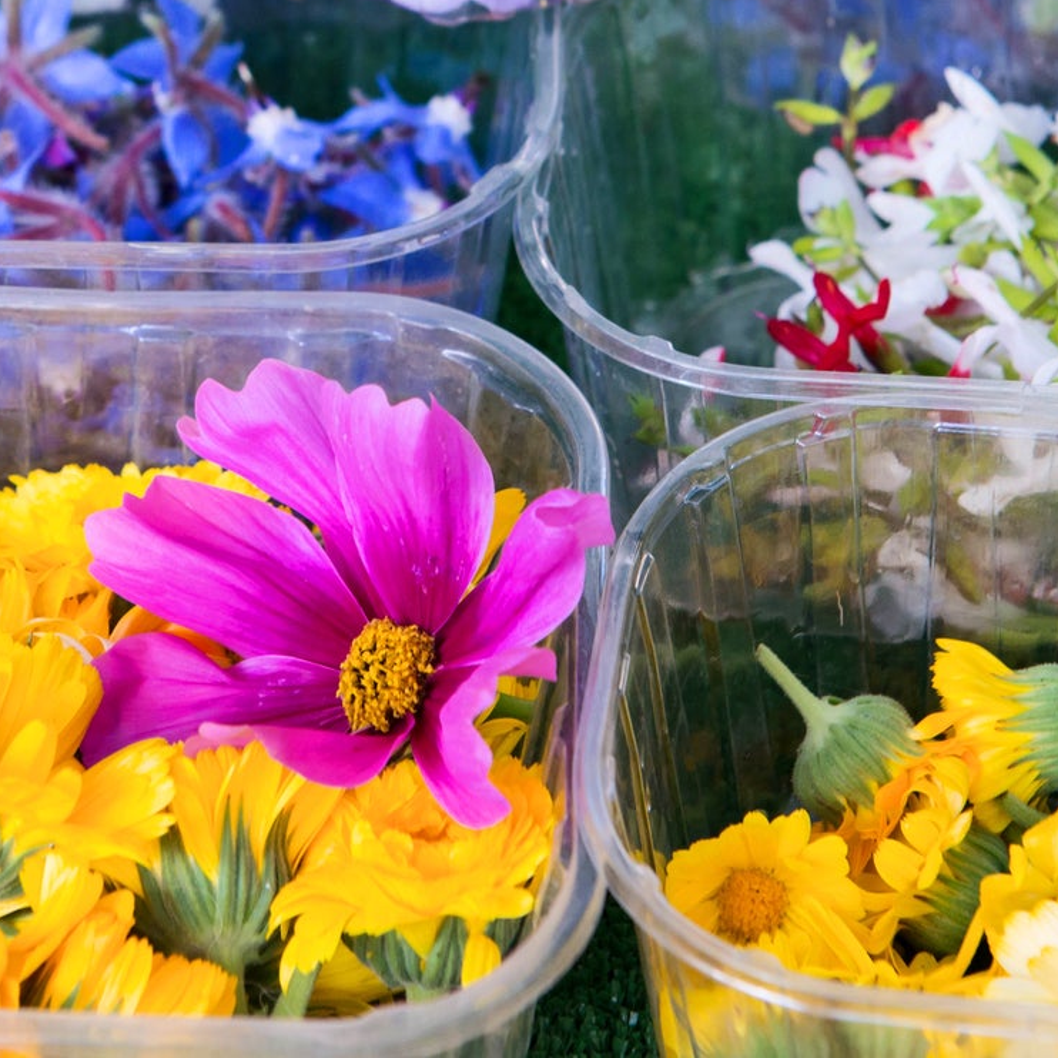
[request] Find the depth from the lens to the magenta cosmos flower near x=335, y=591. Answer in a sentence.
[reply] The camera is separated from the magenta cosmos flower near x=335, y=591 by 58.1 cm.
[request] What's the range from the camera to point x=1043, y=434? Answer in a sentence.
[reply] As far as I can tell, point x=1043, y=434 is 60.4 cm from the camera.
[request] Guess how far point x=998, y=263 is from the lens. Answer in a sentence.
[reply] The z-distance from the camera to point x=998, y=263 is 66.1 cm.
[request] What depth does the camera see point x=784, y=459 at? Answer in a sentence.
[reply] Point x=784, y=459 is at a depth of 60.7 cm.
